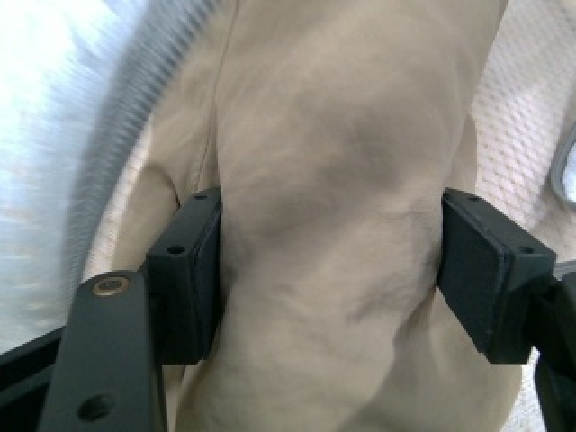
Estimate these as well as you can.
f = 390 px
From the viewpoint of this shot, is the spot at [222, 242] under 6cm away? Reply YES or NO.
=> NO
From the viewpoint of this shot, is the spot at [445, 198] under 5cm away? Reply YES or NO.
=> NO
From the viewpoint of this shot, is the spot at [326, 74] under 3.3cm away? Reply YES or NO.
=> NO
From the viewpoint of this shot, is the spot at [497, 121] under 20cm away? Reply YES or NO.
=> YES
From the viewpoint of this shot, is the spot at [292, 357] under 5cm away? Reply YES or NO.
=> NO
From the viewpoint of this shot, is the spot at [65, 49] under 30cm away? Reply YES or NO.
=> YES
